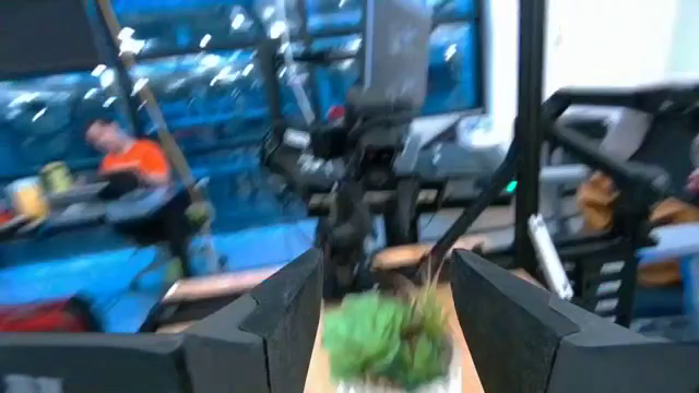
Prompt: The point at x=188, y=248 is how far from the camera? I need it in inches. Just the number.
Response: 105.6

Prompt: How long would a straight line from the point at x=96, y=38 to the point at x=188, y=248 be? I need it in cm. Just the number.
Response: 173.8

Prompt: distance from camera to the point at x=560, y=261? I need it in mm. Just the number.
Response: 718

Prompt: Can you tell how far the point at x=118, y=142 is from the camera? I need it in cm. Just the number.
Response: 272.1

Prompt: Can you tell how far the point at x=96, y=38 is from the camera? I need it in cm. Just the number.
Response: 265.4

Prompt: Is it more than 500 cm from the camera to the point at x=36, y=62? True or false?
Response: false

